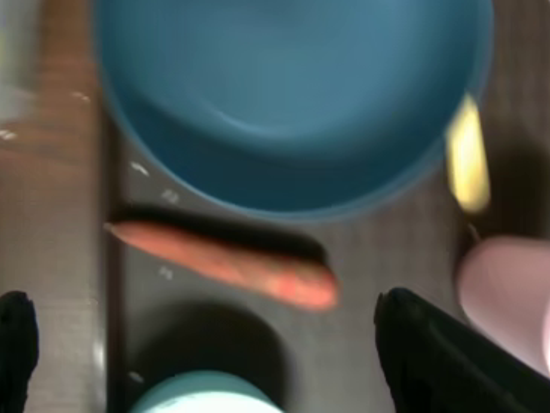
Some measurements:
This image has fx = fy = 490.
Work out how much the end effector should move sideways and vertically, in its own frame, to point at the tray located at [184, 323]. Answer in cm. Go 1.0 centimeters left and 14.8 centimeters down.
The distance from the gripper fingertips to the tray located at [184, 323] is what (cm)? Estimated at 20.3 centimeters.
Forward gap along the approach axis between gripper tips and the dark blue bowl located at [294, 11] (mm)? 222 millimeters more.
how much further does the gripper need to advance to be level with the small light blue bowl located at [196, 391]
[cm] 9.5 centimeters forward.
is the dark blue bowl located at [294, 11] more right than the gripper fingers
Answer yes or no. yes
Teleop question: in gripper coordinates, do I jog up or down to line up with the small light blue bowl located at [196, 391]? Move the gripper down.
